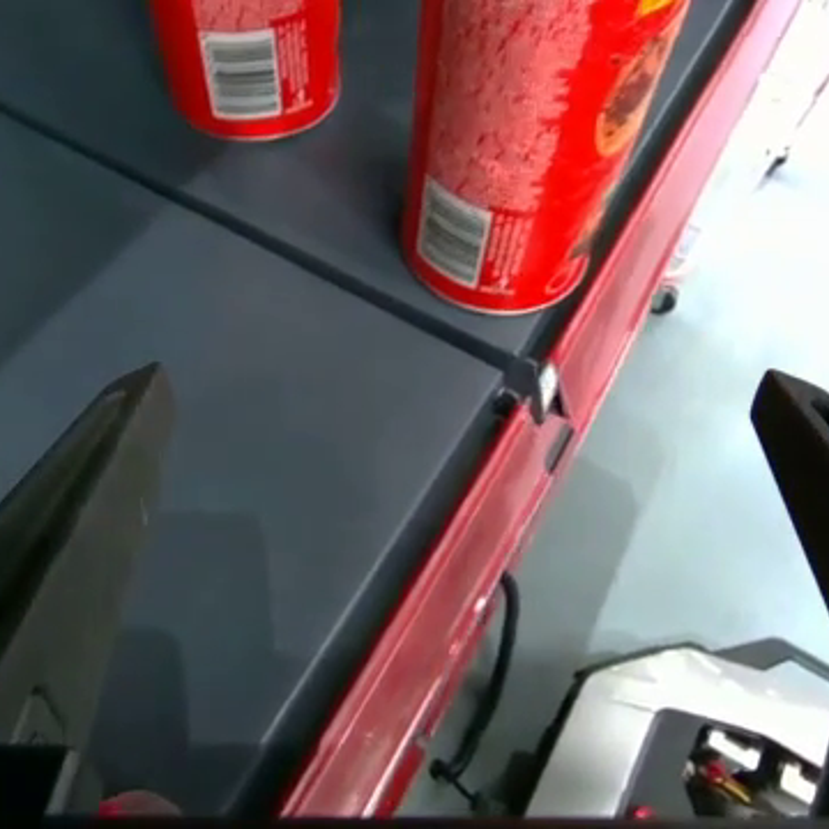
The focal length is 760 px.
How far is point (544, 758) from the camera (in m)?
0.907
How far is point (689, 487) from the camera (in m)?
1.225
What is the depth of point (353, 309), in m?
0.260
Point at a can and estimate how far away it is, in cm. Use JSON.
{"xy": [537, 70], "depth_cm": 18.6}
